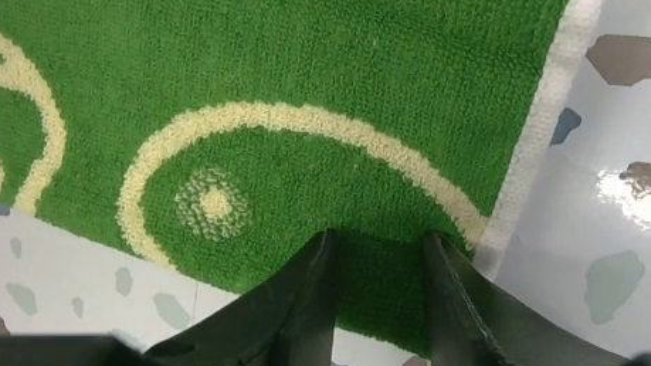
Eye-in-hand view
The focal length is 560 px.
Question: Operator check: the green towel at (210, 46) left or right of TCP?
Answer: Left.

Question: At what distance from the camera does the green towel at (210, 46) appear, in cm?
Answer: Roughly 14.2 centimeters.

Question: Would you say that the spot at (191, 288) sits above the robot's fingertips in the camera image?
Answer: No.

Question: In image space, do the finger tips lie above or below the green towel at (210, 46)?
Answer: Below.

